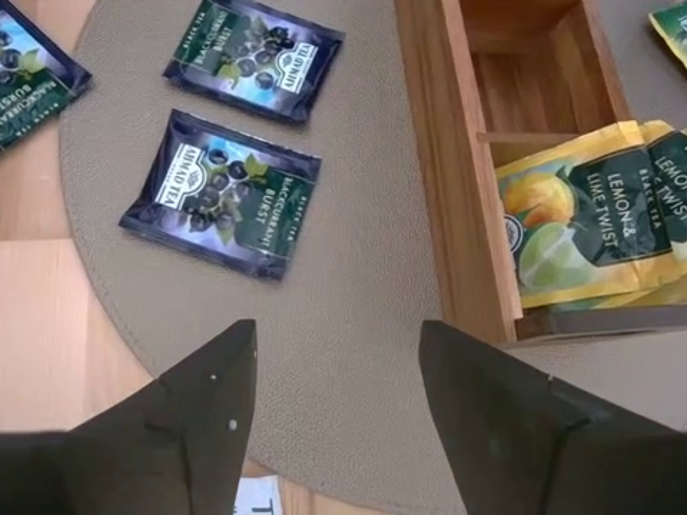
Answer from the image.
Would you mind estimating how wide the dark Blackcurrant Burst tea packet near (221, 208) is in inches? ~2.9 inches
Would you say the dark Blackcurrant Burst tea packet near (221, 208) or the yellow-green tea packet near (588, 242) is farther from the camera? The dark Blackcurrant Burst tea packet
